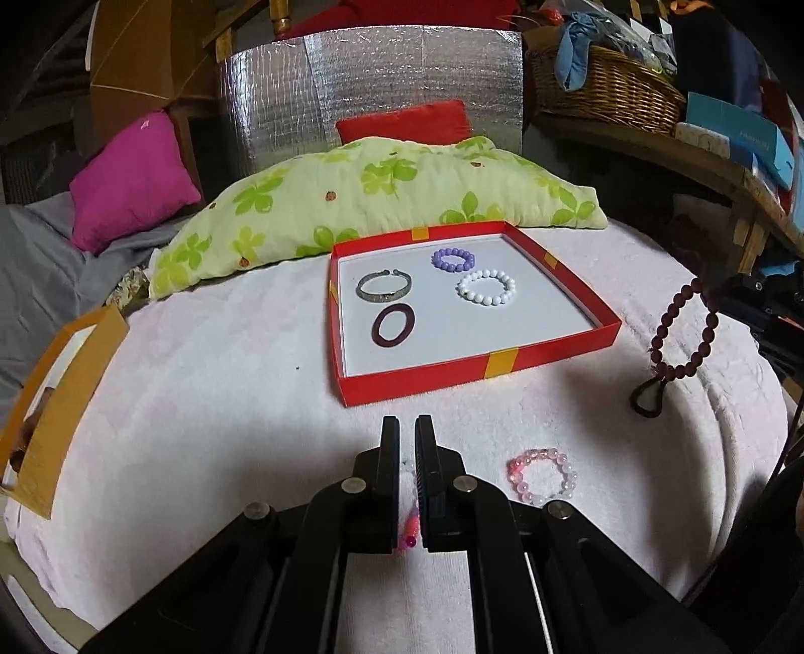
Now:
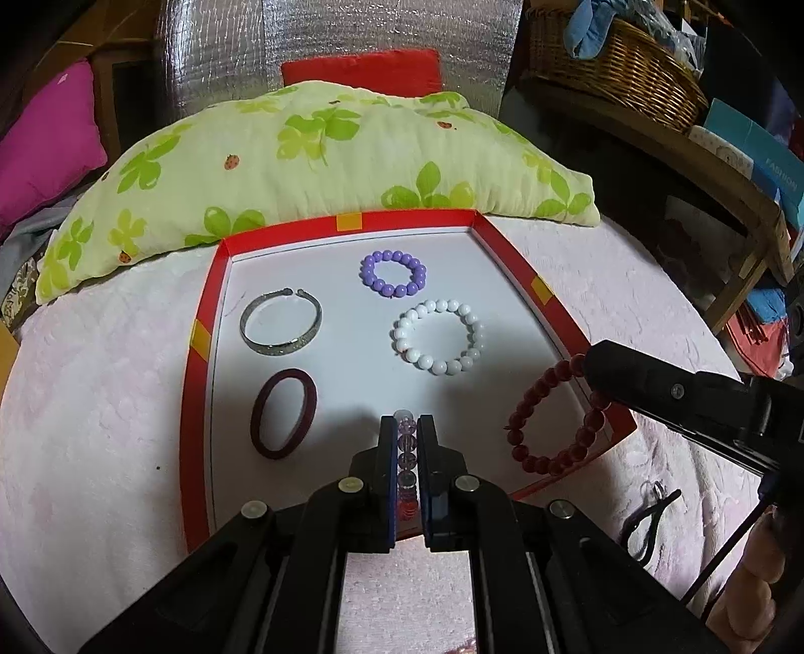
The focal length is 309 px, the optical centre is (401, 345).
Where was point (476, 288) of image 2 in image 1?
[508, 265]
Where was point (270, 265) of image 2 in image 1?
[369, 260]
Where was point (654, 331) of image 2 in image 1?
[651, 289]
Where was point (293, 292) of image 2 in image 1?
[389, 272]
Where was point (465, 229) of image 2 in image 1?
[500, 235]
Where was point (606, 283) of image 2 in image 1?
[609, 262]
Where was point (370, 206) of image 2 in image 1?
[431, 223]
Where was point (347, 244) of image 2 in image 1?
[420, 247]
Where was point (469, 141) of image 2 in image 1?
[493, 173]
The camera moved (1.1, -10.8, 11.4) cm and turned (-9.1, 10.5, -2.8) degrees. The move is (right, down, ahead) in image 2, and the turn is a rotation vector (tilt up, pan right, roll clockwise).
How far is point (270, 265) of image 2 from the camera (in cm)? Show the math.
Same point in image 1: (369, 260)
Lens distortion: too large to triangulate
Depth ≈ 25.5 cm
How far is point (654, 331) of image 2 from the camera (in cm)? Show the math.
Same point in image 1: (651, 289)
Lens distortion: too large to triangulate
Depth ≈ 27.4 cm
